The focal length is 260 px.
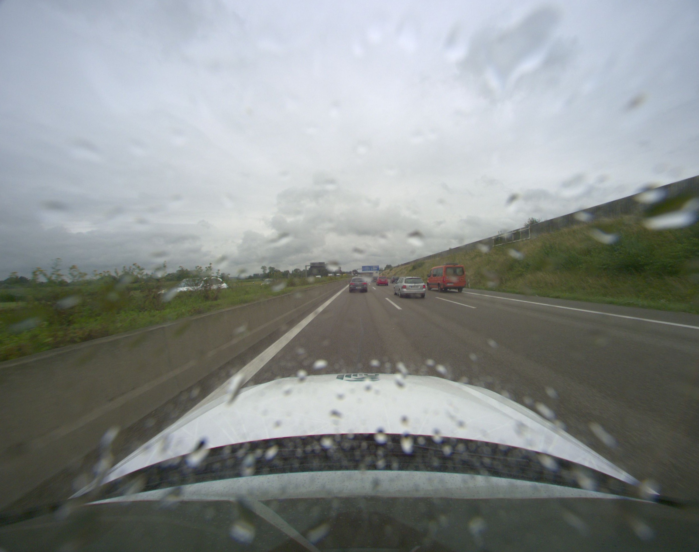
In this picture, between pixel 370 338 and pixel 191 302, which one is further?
pixel 191 302

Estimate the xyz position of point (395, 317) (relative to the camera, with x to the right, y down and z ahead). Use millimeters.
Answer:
(1491, 1554, 9531)

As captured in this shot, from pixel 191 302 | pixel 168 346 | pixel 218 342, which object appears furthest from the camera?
pixel 191 302

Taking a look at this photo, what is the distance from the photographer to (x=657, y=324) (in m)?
7.48

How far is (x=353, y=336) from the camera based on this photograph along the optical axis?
6.53 m

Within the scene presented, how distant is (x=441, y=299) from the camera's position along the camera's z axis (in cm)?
1585

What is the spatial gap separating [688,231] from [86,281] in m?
24.5

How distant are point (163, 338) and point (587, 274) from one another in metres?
24.7

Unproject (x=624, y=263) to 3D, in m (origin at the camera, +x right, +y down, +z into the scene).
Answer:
(17.29, -0.67, 16.76)

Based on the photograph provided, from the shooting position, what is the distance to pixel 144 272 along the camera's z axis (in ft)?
18.2

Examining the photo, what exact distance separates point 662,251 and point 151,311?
2408cm

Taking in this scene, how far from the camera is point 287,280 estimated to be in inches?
720

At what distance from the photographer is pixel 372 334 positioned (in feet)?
22.3

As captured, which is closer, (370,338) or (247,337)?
(247,337)

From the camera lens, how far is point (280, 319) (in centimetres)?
798

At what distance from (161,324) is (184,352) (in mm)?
532

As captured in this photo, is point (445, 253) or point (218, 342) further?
point (445, 253)

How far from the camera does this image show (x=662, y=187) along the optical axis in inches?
847

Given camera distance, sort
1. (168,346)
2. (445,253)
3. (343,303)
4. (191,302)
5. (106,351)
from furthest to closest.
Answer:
(445,253), (343,303), (191,302), (168,346), (106,351)

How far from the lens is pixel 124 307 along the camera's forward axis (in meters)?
5.20

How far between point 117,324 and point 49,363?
4.43 ft

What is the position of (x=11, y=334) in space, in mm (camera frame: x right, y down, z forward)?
(-4154, 717, 3170)

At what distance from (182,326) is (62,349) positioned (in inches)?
57.7
